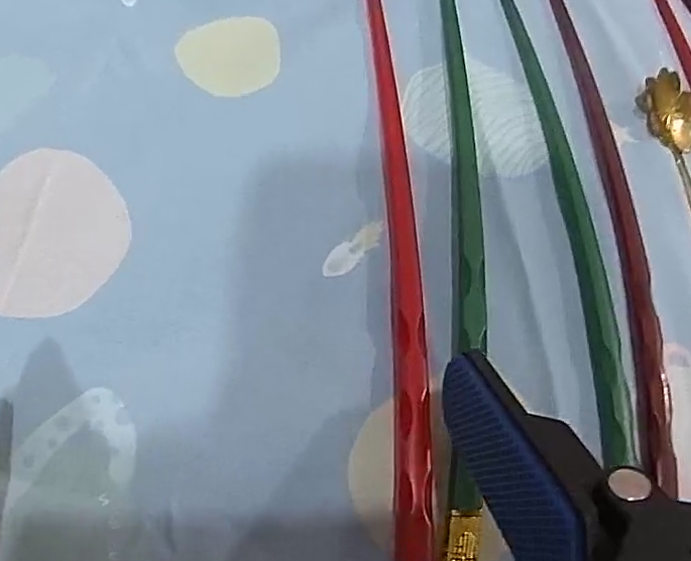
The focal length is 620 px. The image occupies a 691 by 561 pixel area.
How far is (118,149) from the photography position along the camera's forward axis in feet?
0.531

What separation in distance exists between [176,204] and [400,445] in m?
0.083

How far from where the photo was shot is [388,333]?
146 mm

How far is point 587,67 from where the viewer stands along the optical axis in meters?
0.189

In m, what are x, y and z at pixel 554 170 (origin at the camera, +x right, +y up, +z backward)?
(0.062, 0.030, -0.173)

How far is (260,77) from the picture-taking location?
0.587 feet

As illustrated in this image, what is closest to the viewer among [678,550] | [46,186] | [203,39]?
[678,550]

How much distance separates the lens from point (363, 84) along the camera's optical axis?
18.1 centimetres

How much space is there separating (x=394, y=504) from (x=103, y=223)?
3.92 inches

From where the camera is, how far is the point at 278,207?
0.522 ft

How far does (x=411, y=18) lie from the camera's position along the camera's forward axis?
0.196 metres

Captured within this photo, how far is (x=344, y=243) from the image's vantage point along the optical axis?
15.6cm

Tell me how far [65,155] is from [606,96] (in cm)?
17.2

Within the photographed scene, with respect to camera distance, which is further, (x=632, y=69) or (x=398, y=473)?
(x=632, y=69)

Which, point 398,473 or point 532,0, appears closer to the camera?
point 398,473

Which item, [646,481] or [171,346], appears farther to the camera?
[171,346]

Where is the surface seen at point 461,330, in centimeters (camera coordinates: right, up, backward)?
(2.8, -1.2, -14.7)

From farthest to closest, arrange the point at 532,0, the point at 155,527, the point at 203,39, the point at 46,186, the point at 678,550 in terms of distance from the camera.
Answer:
the point at 532,0, the point at 203,39, the point at 46,186, the point at 155,527, the point at 678,550

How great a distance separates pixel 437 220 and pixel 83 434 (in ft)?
0.335

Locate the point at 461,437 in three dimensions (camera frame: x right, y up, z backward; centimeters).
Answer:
(2.3, -3.0, -11.5)

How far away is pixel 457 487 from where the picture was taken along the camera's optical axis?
128 millimetres

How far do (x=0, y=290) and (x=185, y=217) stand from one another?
5.2 cm

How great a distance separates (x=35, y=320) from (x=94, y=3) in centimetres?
12.1
